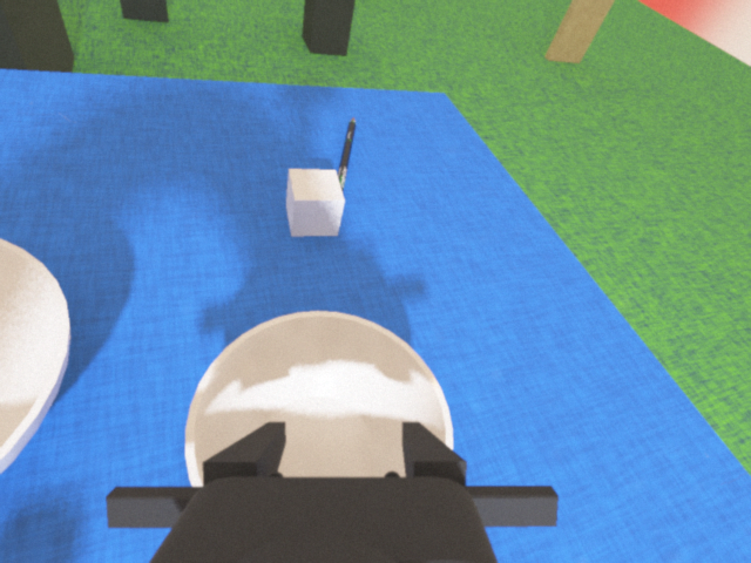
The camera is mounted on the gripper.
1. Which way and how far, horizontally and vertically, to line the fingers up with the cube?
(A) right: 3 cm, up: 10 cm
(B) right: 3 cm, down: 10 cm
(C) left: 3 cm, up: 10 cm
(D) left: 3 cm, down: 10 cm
(C)
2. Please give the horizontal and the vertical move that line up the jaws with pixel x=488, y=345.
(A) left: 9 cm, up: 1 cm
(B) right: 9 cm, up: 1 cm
(B)
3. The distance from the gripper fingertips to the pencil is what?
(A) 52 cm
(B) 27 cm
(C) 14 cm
(B)
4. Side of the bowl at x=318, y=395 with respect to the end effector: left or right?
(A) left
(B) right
(A)
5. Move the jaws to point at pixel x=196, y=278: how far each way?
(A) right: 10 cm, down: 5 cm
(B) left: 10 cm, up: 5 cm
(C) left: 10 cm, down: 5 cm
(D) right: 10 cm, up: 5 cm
(B)
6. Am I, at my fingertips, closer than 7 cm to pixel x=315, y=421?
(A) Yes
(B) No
(A)
